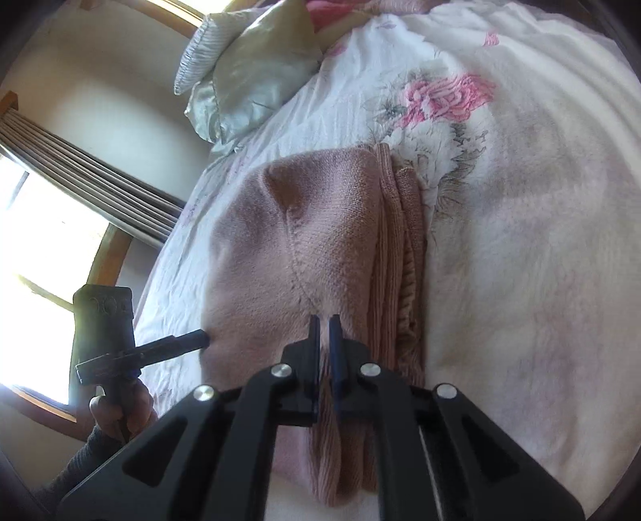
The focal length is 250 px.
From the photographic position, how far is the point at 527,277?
105 millimetres

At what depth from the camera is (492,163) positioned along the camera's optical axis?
5.51 inches

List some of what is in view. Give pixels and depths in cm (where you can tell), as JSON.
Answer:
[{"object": "window", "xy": [35, 224]}, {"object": "pillow", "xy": [248, 80], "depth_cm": 61.5}]

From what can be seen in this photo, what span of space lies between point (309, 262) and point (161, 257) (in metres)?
0.879

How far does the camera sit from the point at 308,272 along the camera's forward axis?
16.5 centimetres

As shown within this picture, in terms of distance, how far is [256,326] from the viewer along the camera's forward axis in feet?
0.601

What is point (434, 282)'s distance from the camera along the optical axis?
0.149 m

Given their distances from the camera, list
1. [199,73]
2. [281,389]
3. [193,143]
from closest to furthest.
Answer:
[281,389], [199,73], [193,143]

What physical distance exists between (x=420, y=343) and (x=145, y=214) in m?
1.623

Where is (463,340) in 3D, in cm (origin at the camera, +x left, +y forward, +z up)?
(-8.3, 12.1, -4.6)

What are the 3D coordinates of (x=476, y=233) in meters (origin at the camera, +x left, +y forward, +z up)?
(-0.102, 0.138, 0.018)

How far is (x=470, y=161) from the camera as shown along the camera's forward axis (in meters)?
0.154

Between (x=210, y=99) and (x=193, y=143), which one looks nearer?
(x=210, y=99)

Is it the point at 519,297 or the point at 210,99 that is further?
the point at 210,99

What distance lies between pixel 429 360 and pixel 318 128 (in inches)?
13.69

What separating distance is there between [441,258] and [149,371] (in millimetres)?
732

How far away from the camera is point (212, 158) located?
940mm

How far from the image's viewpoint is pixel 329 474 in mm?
98
